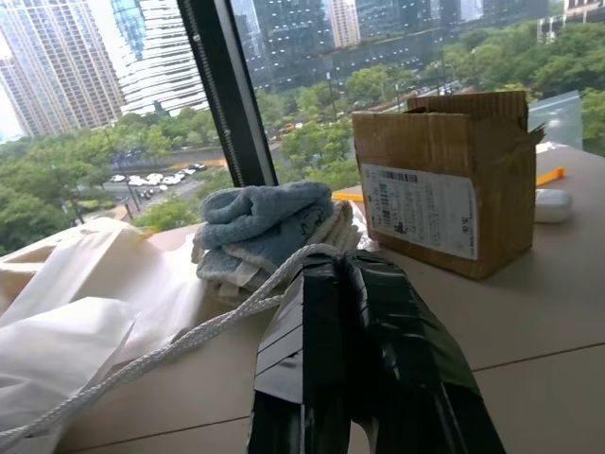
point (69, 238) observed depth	16.5 inches.
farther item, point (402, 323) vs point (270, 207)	Point (270, 207).
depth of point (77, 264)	15.0 inches.
